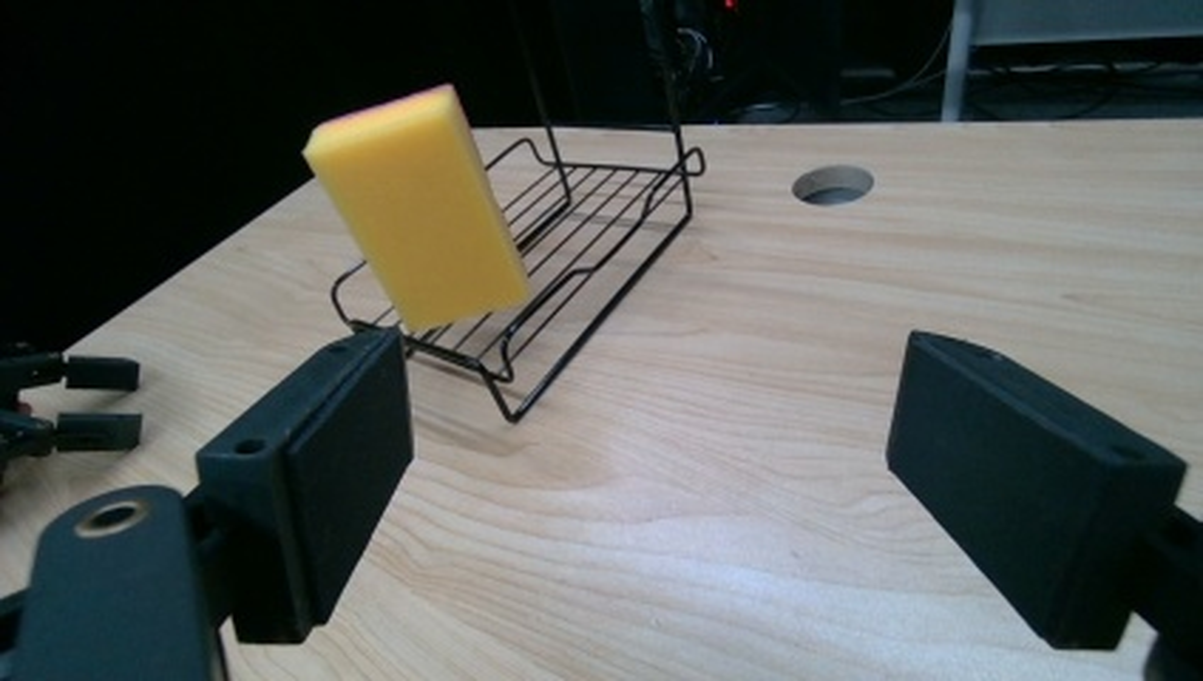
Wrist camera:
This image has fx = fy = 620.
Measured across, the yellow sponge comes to 0.07 m.
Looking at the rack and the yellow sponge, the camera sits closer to the yellow sponge.
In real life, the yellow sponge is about 0.11 m long.
